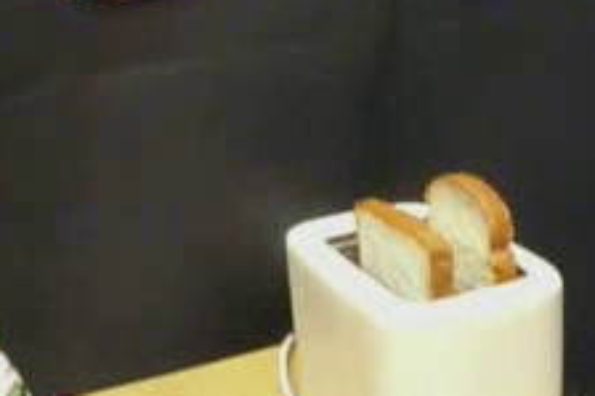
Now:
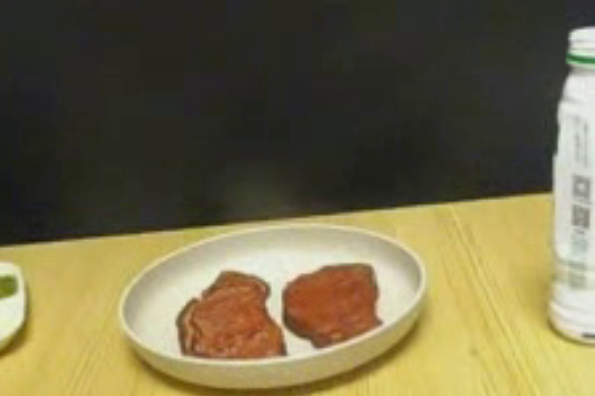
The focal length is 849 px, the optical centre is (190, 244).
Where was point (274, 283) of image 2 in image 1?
out of view
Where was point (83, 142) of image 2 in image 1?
out of view
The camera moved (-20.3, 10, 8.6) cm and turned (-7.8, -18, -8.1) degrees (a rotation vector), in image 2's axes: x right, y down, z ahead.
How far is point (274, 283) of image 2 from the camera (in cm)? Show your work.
Match in image 1: out of view, so can't triangulate
Depth by eye ~ 60.5 cm
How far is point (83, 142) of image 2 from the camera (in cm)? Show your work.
Match in image 1: out of view, so can't triangulate
Depth by eye ~ 81.6 cm
